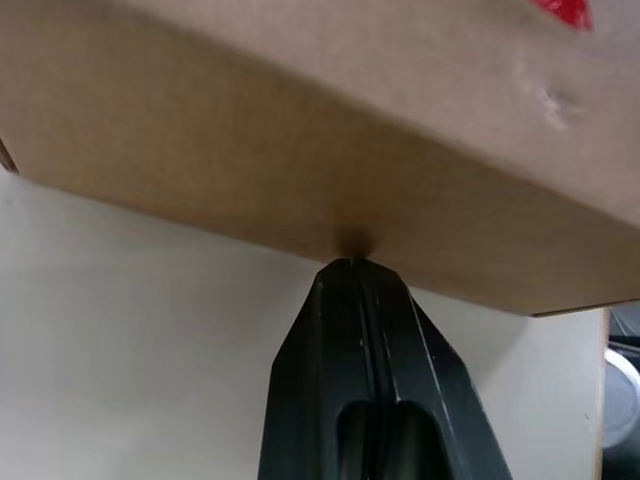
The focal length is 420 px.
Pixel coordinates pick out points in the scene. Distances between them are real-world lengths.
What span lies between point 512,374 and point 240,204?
107mm

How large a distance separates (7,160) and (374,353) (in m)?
0.080

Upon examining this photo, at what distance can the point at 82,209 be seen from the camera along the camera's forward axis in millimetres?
90

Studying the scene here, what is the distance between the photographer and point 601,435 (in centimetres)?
13.9

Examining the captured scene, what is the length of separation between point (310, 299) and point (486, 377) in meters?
0.085

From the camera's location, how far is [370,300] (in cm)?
6.9

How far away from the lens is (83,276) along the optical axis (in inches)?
3.47

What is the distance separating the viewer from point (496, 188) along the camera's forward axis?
0.057m

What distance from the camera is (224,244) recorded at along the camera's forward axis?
9.6 cm

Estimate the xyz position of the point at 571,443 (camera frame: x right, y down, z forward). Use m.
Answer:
(0.084, 0.068, 0.135)

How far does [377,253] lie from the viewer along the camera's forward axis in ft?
0.299

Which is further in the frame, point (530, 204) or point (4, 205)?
point (4, 205)

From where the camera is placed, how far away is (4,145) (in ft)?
0.244

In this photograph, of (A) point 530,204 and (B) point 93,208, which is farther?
(B) point 93,208

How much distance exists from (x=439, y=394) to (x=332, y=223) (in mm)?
37

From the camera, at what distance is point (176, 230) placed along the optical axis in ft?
0.309

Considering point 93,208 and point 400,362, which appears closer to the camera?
point 400,362

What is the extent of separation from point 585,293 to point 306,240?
7.0 centimetres

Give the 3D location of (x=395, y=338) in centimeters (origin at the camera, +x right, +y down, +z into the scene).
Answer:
(1.2, 1.5, 6.4)

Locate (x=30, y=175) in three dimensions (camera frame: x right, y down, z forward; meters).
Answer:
(-0.061, -0.014, 0.087)

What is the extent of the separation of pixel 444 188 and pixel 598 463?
13.8cm
